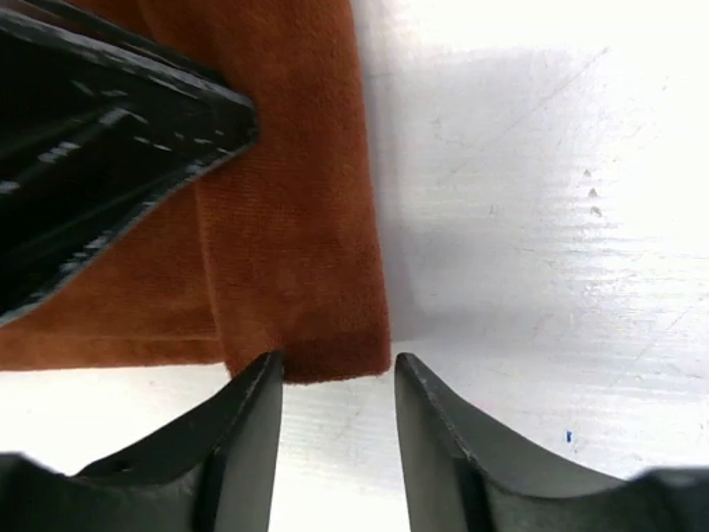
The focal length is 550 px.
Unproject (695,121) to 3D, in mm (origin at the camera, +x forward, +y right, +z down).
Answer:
(135, 82, -35)

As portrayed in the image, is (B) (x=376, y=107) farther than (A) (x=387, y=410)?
No

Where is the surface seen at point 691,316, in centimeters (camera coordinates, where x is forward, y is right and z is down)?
(15.0, 9.2, 1.4)

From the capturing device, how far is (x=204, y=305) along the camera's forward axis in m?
0.18

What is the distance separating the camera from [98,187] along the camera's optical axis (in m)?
0.12

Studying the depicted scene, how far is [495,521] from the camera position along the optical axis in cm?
5.2

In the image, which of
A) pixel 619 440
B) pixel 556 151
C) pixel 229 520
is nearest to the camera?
pixel 229 520

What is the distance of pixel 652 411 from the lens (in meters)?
0.16

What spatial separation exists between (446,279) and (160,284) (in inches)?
3.59

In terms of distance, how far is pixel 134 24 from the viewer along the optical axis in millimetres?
156

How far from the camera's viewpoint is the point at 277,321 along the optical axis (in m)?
0.16

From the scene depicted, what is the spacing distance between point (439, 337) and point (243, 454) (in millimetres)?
95

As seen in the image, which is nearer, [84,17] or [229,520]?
[229,520]

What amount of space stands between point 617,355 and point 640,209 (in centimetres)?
4.3

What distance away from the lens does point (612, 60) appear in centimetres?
13.6

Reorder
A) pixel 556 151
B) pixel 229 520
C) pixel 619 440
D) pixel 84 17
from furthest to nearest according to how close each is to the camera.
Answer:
pixel 619 440 → pixel 556 151 → pixel 84 17 → pixel 229 520

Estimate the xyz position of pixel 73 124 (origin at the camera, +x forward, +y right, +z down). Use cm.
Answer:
(11.0, -5.7, -2.8)

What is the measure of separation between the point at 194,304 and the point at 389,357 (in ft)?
0.22

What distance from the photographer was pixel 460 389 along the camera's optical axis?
176mm

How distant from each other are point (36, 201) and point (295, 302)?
7.0 cm

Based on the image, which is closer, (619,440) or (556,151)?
(556,151)

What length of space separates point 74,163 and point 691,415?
0.579ft

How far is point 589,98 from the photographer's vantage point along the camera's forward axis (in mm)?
140
